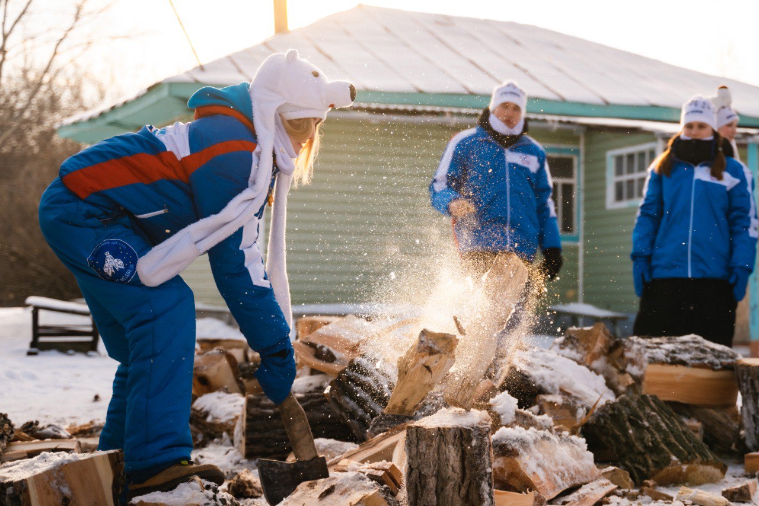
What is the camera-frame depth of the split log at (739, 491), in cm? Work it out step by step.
Opposite edges: (722, 495), (757, 483)
True size parallel to the image plane ≈ 16.1 cm
Size in the image = √((757 - 722)² + (495 - 483)²) = 37 px
Focal length ≈ 700 px
Depth = focal length · true size / size in the image = 700 · 16.1 / 37 = 304.6 cm
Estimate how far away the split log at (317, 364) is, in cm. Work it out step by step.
Opposite edges: (292, 343), (344, 368)
True size parallel to the image plane ≈ 34.9 cm
Size in the image = √((344 - 292)² + (368 - 343)²) = 58 px
Depth = focal length · true size / size in the image = 700 · 34.9 / 58 = 421.2 cm
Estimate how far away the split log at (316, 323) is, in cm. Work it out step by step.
Opposite edges: (297, 339), (337, 316)
True size parallel to the image plane ≈ 33.9 cm
Size in the image = √((337 - 297)² + (339 - 316)²) = 46 px
Depth = focal length · true size / size in the image = 700 · 33.9 / 46 = 515.9 cm
